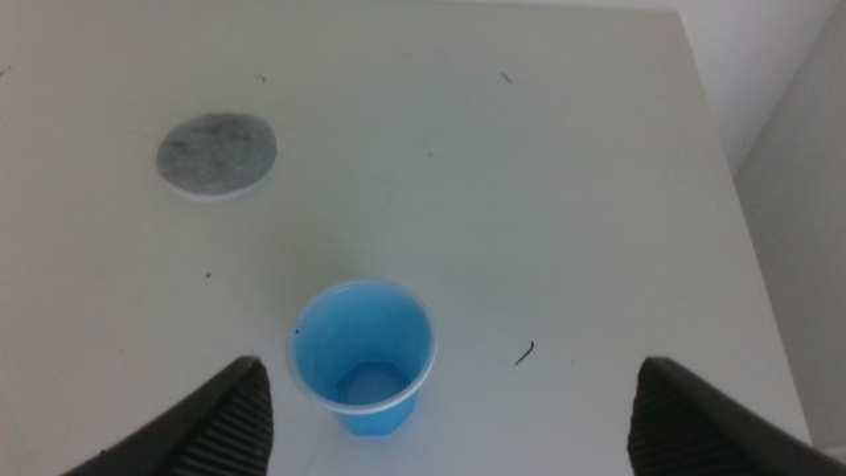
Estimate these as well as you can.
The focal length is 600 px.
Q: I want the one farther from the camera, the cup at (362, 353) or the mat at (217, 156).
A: the mat
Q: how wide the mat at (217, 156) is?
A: 3.6 inches
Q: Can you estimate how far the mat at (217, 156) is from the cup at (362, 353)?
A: 8.1 inches
